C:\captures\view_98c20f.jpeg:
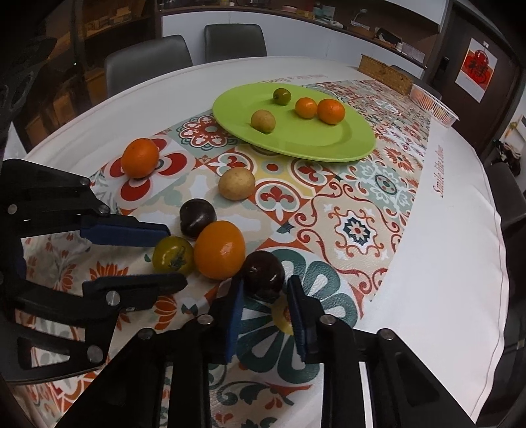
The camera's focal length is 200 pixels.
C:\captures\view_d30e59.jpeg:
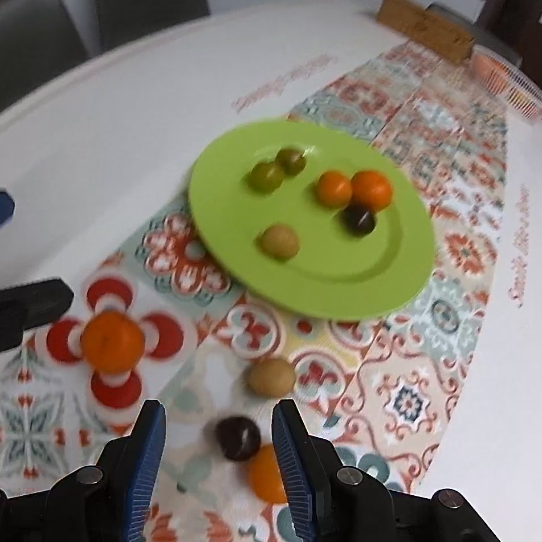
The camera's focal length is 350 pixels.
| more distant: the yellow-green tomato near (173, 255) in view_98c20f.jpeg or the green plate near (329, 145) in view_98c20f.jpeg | The green plate |
